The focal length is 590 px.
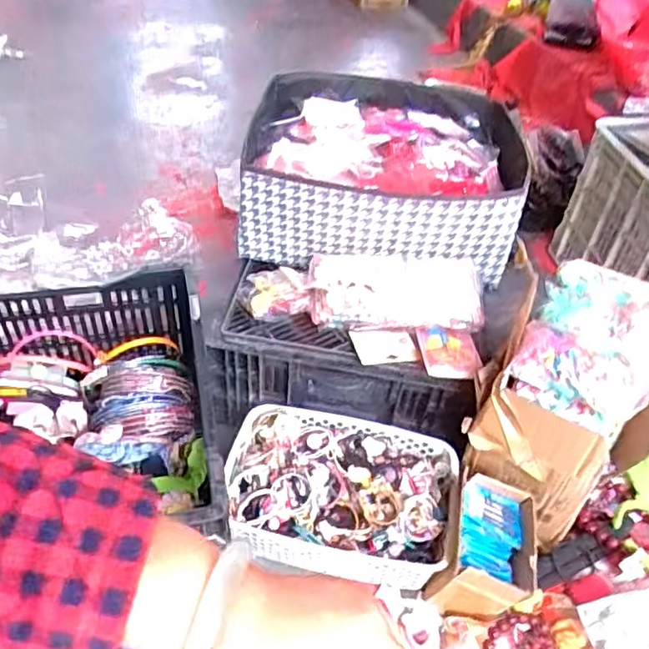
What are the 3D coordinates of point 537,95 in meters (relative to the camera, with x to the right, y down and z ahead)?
(0.608, -0.654, 1.689)

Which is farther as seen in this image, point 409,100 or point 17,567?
point 409,100

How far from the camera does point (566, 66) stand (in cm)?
165.2

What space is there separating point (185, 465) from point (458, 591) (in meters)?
0.37

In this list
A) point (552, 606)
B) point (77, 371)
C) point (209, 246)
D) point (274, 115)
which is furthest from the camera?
point (209, 246)

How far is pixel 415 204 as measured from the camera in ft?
2.56

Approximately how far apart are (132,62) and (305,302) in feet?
5.74

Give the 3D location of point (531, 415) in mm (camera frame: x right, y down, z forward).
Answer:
(238, 104, 678)

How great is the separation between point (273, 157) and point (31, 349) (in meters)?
0.46

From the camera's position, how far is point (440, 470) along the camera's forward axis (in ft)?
2.63

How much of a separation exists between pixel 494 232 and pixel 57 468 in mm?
683

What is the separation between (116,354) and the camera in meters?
0.85

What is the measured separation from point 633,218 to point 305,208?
24.42 inches

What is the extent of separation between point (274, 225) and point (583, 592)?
64.2 cm

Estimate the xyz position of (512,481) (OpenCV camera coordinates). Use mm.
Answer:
(242, 202, 761)

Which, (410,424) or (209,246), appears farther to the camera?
(209,246)

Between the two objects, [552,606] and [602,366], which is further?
[552,606]

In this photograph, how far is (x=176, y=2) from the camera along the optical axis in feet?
7.68

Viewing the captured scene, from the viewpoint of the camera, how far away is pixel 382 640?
0.892 ft

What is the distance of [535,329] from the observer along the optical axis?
713 mm

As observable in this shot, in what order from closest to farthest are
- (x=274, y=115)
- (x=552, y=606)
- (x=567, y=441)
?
(x=567, y=441)
(x=552, y=606)
(x=274, y=115)

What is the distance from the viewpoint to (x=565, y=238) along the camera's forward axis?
127.0cm

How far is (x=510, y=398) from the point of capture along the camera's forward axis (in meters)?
0.68
